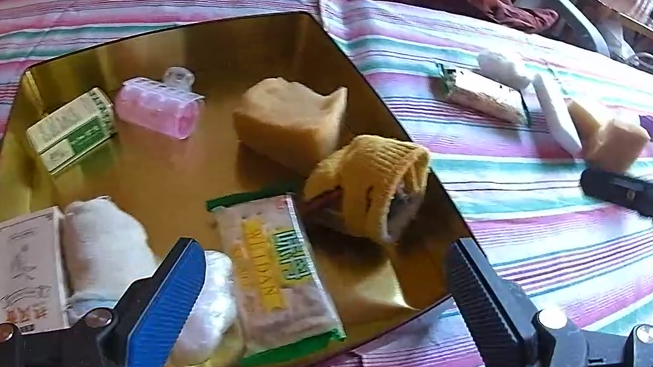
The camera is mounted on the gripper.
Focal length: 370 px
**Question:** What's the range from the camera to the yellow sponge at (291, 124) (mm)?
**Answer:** 243 millimetres

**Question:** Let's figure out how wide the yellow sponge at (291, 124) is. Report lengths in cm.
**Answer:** 8 centimetres

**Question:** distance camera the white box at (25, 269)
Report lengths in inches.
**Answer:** 5 inches

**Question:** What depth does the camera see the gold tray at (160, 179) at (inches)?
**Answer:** 10 inches

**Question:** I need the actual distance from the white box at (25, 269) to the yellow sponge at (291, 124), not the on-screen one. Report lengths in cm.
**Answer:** 19 centimetres

